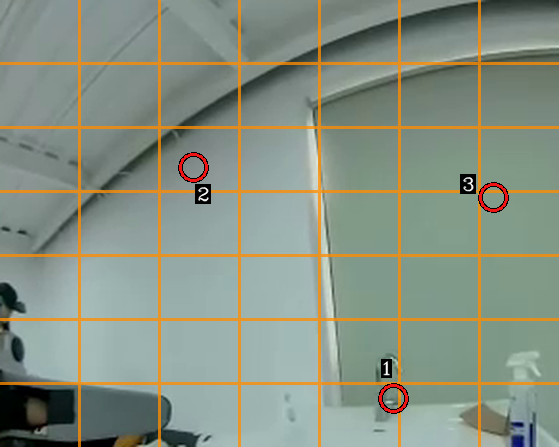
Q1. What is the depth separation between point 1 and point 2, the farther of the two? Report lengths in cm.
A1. In this image, point 2 is behind point 1 by roughly 121.7 centimeters.

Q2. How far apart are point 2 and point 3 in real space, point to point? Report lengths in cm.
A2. The actual distance between point 2 and point 3 is close to 181.9 centimeters.

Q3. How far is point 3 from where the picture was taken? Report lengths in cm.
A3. Point 3 appears at a camera distance of 117.8 centimeters.

